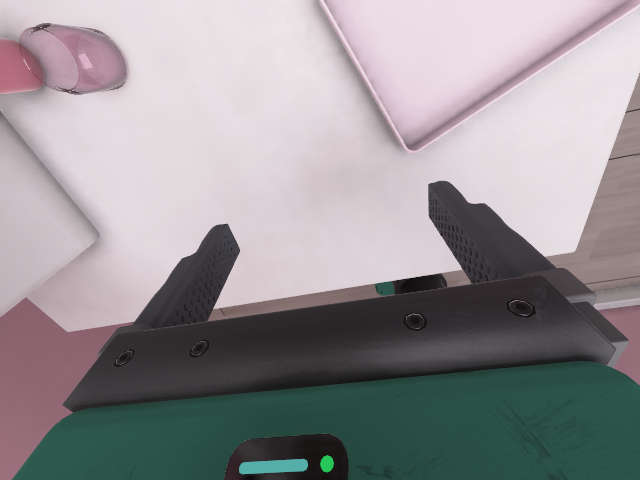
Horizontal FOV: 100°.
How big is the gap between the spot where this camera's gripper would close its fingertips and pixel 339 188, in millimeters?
264

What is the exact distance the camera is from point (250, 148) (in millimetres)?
376

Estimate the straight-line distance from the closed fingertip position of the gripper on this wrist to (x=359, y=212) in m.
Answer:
0.285

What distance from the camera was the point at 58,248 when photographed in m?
0.392

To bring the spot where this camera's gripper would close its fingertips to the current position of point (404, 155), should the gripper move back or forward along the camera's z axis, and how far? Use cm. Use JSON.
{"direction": "forward", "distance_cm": 22.5}

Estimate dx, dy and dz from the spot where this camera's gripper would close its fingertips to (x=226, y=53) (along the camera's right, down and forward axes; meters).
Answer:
(-0.113, -0.206, 0.163)

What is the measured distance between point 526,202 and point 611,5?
230 millimetres

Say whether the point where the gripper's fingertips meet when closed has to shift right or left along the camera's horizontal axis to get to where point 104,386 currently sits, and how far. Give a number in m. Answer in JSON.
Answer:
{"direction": "left", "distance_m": 0.053}

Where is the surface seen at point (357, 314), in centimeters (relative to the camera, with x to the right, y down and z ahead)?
(0.9, 1.7, 6.2)

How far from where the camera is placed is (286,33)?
0.997 feet

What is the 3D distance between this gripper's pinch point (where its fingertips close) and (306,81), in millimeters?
255

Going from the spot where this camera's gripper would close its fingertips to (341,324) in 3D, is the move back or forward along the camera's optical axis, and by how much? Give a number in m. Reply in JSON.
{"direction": "back", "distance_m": 0.091}

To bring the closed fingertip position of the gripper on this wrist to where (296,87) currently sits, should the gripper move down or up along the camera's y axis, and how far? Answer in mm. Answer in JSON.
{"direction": "up", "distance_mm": 177}

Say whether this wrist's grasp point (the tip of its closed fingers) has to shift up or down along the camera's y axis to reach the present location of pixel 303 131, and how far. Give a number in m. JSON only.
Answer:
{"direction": "up", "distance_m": 0.134}

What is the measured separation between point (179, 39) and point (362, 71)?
8.35 inches

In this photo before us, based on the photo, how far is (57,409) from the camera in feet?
3.735

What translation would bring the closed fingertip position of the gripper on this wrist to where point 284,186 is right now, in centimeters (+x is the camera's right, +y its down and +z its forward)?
(-5.7, -6.9, 25.4)

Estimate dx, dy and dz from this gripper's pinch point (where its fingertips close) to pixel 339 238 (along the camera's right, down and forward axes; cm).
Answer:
(3.0, 0.9, 30.5)

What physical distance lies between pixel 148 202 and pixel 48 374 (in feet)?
4.193

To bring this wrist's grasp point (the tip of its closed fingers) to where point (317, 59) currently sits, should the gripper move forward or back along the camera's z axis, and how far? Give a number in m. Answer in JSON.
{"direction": "forward", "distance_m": 0.165}
